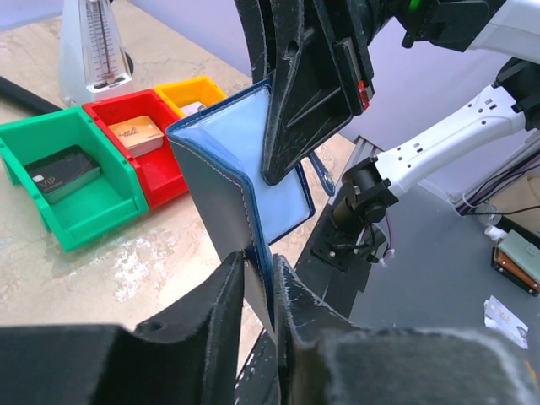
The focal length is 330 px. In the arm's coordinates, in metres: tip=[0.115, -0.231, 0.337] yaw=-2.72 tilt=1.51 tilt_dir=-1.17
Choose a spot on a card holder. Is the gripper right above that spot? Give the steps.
Card holder: pixel (248, 214)
Going straight down, the gripper lands at: (257, 259)
Offset right in the image ≈ -0.011 m
Offset up in the image ≈ 0.006 m
Image right, in the arm's axes = (cos(yaw), sin(yaw)) = (cos(-2.72), sin(-2.72)) = (-0.912, -0.409)
Image up, in the arm's axes = (-sin(yaw), cos(yaw)) = (0.409, -0.912)
Move = offset right × image right + offset up × image up = -0.011 × (-0.912, -0.409) + 0.006 × (0.409, -0.912) = (0.012, -0.001) m
Target = tip + move = (0.115, -0.231) + (0.012, -0.001) = (0.127, -0.232) m
Distance to move = √(0.012² + (-0.001)²) = 0.012 m
Lined up (within 0.02 m)? 0.012 < 0.02, so yes
